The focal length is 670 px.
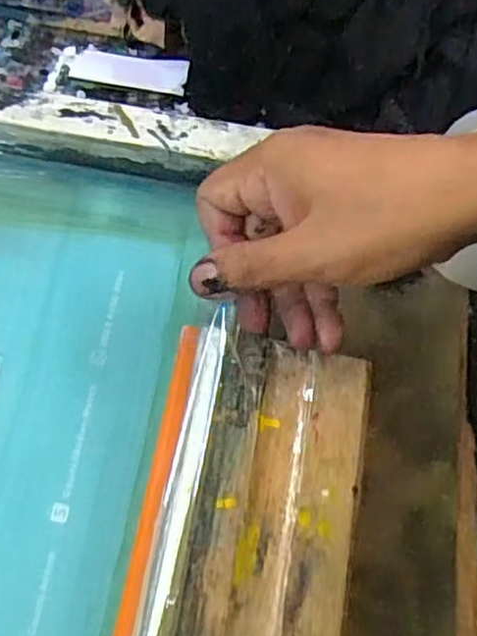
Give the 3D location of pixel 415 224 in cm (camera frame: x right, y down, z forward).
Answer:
(6.8, -3.7, 27.6)

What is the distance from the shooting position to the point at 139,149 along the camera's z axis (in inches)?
15.79

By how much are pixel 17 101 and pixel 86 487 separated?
23.6 cm

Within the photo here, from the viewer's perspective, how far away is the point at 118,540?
33.8 cm

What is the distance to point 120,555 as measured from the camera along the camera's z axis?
0.335 meters

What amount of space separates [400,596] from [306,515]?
0.224 meters

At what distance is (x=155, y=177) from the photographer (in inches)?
16.52

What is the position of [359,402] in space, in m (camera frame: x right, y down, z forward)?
(0.057, 0.041, 0.336)

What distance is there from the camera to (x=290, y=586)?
0.968 ft

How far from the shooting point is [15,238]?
393 millimetres

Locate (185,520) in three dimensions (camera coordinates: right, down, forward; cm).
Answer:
(-2.4, 9.0, 29.8)

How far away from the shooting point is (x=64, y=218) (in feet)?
1.324

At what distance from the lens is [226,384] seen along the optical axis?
327 millimetres

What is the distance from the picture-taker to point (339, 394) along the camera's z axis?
33.7 centimetres

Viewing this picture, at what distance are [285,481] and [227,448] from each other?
0.030m

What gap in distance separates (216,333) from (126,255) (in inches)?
3.76

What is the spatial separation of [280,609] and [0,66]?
1.260 feet

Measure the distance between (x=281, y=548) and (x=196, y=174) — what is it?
8.89 inches
